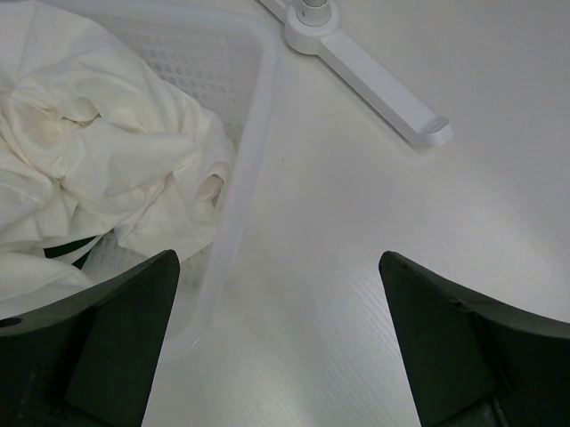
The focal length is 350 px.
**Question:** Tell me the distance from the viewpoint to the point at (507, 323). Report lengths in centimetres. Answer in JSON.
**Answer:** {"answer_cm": 7.4}

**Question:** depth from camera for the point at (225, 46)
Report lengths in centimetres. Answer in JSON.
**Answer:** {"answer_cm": 28.8}

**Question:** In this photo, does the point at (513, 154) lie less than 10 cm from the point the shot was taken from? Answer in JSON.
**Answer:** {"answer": false}

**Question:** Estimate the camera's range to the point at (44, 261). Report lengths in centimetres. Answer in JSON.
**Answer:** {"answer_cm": 26.5}

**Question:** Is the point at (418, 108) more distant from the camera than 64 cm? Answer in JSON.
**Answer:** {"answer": false}

